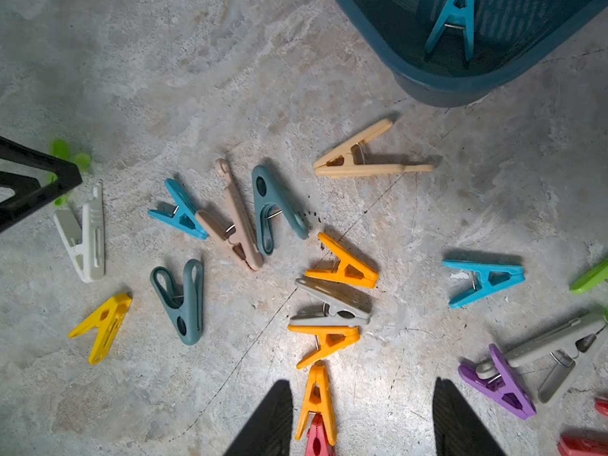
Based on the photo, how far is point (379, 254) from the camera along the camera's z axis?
0.207 meters

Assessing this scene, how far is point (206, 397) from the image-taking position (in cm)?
25.2

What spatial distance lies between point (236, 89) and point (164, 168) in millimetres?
78

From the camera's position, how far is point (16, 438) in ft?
1.012

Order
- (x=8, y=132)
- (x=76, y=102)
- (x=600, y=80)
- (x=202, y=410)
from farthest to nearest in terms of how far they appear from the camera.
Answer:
(x=8, y=132)
(x=76, y=102)
(x=202, y=410)
(x=600, y=80)

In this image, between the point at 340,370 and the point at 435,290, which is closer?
the point at 435,290

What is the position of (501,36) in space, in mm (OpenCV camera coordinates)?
(123, -112, 175)

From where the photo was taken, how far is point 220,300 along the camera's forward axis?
0.802ft

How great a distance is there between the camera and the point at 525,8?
170 mm

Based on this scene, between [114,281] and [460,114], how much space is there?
0.922 ft

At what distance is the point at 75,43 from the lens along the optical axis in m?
0.273

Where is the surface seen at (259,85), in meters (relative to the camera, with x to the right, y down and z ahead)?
(-0.030, -0.095, 0.227)

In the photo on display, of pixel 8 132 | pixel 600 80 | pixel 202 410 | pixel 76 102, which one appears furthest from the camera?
pixel 8 132

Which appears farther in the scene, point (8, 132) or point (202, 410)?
point (8, 132)

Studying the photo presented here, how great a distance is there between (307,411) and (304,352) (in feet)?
0.117

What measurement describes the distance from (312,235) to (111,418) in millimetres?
217

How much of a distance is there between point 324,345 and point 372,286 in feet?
0.163

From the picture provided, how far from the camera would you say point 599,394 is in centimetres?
16.7

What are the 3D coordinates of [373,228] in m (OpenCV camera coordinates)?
(0.049, 0.000, 0.207)

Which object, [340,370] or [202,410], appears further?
[202,410]

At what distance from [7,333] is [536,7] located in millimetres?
459

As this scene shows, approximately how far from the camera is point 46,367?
296mm

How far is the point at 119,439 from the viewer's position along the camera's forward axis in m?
0.277
